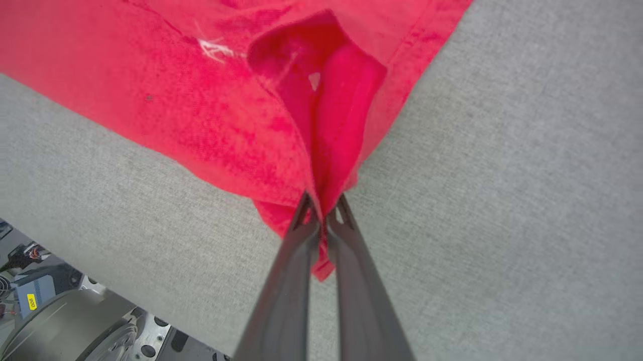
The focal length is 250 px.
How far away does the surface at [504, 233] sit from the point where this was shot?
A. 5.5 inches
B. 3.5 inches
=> A
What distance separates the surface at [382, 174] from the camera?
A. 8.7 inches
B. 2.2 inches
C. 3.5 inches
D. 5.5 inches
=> D
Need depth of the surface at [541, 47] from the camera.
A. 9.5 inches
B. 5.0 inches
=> B
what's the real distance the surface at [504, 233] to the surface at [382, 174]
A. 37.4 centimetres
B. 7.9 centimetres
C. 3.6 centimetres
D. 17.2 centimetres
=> B
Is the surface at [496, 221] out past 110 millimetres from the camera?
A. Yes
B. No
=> A
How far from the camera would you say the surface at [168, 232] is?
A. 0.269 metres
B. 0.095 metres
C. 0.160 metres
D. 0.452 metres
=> C
